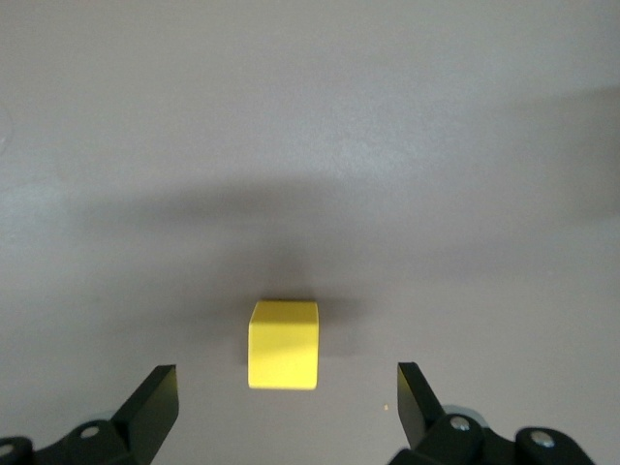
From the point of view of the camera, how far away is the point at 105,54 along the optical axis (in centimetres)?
27.4

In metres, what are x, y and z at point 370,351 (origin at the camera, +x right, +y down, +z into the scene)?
(0.048, 0.098, 0.312)

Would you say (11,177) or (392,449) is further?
(392,449)

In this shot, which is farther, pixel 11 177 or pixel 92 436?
pixel 11 177

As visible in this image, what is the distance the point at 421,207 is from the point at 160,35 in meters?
0.235

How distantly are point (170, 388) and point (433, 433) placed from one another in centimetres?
9.7

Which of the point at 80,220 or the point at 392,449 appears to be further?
the point at 392,449

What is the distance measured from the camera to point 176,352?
0.310 m

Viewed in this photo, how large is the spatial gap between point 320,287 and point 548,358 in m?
0.205

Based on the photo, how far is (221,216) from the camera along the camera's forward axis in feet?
0.962

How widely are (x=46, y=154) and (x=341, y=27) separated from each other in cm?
24.2

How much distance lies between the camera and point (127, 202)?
29.1 cm

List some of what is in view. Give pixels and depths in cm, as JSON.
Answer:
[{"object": "block", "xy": [283, 344], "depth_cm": 26.4}]

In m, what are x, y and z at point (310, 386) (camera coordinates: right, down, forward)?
(-0.001, 0.108, 0.266)

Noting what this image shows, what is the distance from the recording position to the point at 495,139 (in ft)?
0.942

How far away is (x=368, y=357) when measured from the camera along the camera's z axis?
1.027ft

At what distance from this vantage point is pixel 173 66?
10.86 inches

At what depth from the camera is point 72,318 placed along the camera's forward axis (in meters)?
0.304
